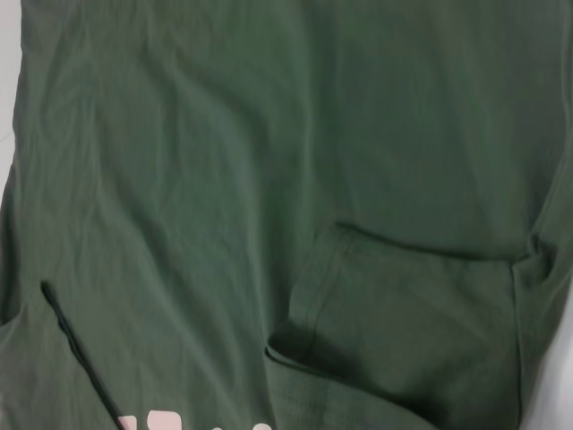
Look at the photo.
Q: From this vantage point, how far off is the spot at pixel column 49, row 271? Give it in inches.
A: 17.7 in
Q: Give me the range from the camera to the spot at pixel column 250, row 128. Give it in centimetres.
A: 32.1 cm
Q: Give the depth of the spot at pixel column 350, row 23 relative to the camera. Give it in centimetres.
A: 28.6 cm
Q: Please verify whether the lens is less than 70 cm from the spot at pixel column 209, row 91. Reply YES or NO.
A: YES
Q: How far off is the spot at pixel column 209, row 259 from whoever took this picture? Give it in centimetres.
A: 32.4 cm
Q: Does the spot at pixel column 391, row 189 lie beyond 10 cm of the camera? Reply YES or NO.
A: YES
